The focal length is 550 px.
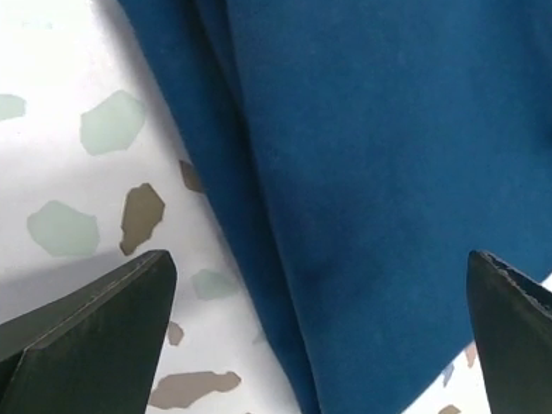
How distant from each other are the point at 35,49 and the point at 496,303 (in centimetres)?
12.5

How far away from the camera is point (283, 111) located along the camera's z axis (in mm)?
152

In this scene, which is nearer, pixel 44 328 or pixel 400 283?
pixel 44 328

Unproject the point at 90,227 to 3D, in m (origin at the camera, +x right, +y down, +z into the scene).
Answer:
(-0.050, 0.005, 0.157)

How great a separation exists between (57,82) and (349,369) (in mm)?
126

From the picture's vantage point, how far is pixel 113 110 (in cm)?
15.4

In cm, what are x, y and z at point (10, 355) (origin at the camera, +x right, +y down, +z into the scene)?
(-3.9, 2.2, 8.7)

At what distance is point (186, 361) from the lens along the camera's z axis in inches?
7.12

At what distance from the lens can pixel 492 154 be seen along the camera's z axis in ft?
0.693

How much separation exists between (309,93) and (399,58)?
38 mm

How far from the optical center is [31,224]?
14.9 cm

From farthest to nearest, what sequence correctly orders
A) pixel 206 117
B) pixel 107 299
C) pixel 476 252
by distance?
pixel 206 117, pixel 476 252, pixel 107 299

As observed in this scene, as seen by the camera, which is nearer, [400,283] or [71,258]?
[71,258]

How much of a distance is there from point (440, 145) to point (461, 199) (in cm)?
2.6

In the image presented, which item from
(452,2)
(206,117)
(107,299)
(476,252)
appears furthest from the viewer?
(452,2)

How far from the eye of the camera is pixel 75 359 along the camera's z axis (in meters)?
0.100

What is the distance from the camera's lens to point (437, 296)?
20.7cm

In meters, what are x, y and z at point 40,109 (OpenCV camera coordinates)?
(-0.059, -0.025, 0.145)

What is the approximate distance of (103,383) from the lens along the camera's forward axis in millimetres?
112

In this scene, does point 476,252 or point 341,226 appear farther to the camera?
point 341,226

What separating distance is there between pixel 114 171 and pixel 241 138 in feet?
0.118

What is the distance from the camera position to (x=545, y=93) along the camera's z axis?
0.224 m

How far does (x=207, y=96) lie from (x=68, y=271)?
0.198 feet
